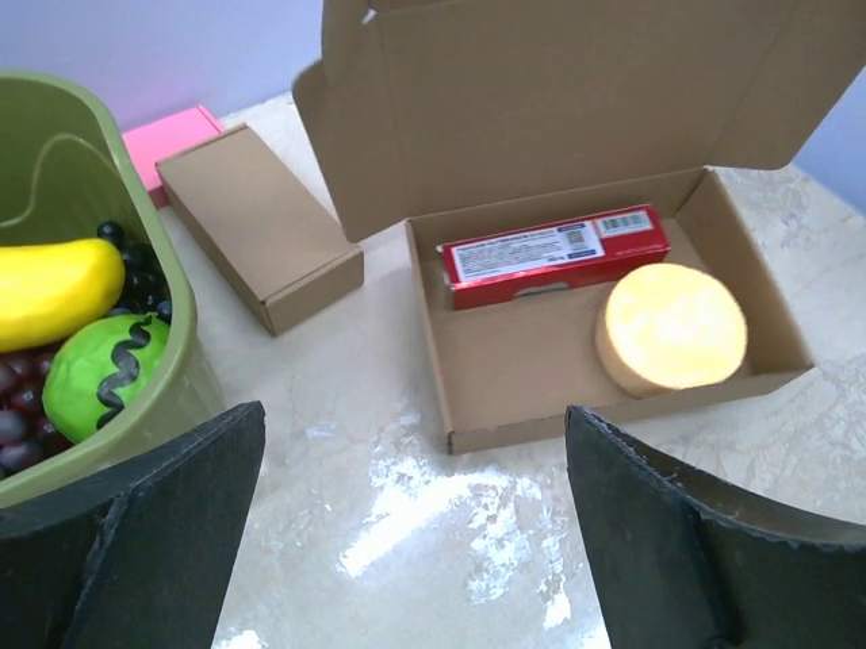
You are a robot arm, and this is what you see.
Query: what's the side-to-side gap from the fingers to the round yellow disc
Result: 18.5 centimetres right
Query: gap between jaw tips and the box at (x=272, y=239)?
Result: roughly 31.6 centimetres
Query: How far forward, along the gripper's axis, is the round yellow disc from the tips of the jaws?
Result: roughly 18.8 centimetres
